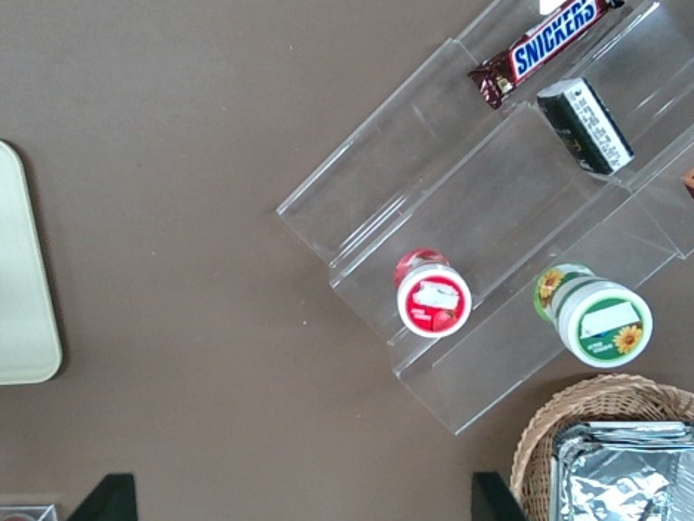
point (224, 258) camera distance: 59 cm
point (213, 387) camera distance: 62 cm
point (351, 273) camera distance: 55 cm
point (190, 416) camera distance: 63 cm
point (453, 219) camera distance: 57 cm
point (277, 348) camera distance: 61 cm
